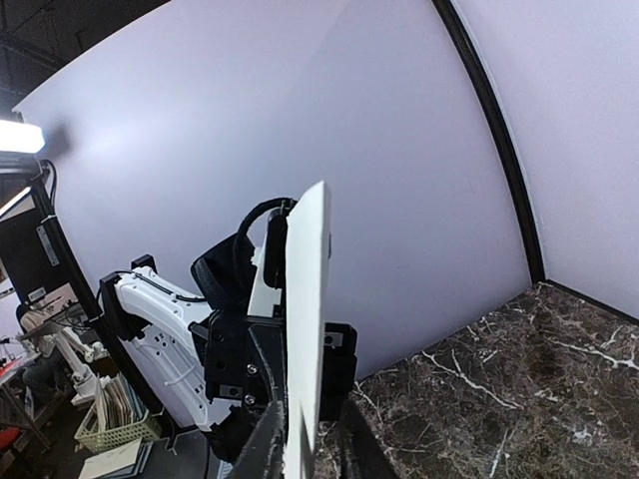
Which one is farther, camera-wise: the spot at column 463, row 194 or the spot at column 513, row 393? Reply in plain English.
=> I'd go with the spot at column 463, row 194.
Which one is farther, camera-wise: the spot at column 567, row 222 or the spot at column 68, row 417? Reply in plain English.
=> I'd go with the spot at column 68, row 417.
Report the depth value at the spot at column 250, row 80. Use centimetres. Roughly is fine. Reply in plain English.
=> 63 centimetres, roughly.
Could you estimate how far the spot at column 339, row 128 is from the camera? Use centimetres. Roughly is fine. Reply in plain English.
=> I'd estimate 66 centimetres.
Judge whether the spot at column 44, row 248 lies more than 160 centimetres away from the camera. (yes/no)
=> no
